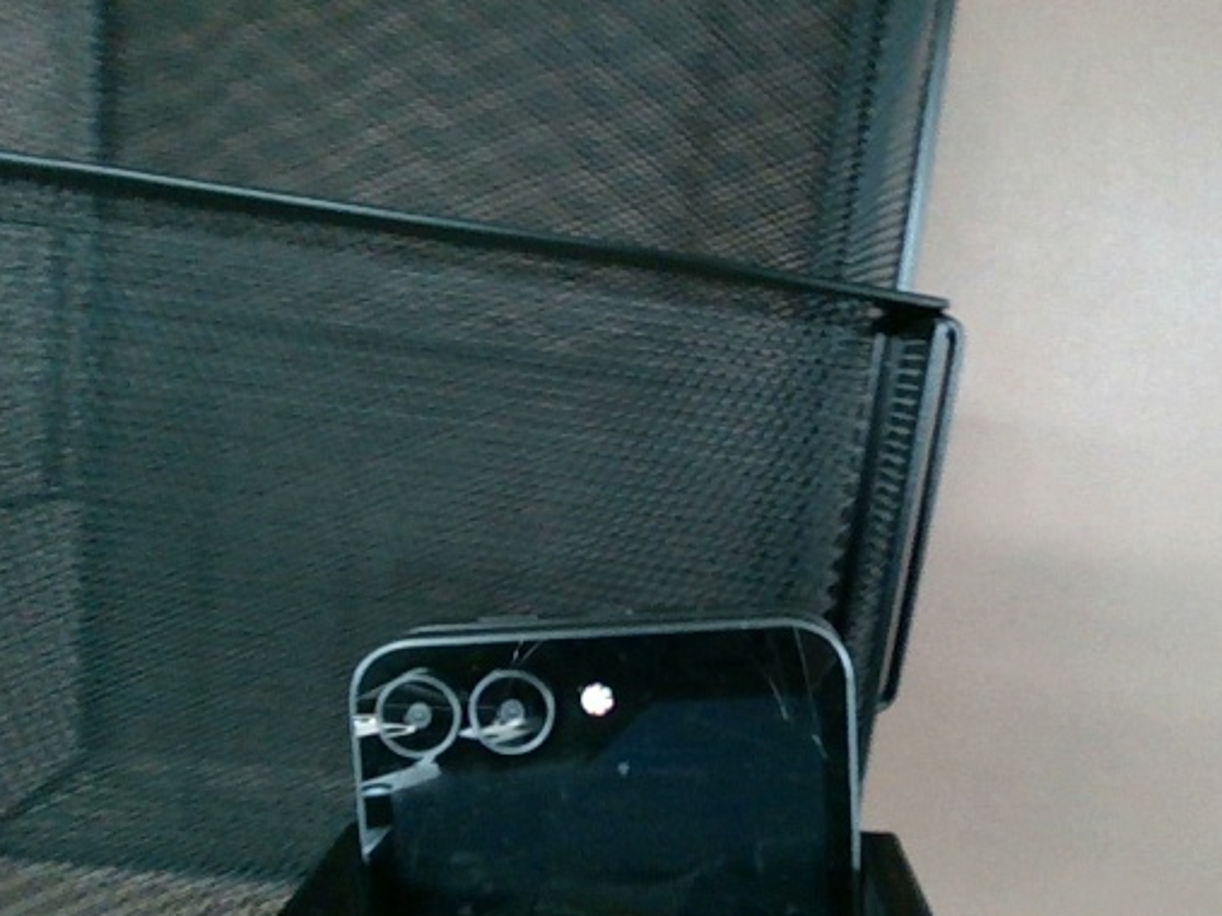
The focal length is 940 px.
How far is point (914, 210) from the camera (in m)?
0.201
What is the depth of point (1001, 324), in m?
0.337
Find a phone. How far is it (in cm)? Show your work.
Location: (608, 813)
Endpoints: (377, 867), (857, 859)
Apparent size = sqrt((857 - 377)^2 + (867 - 859)^2) = 480 px
Actual size: about 7.1 cm
Depth = focal length * actual size / apparent size = 940 * 7.1 / 480 = 13.9 cm
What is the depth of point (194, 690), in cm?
33.3
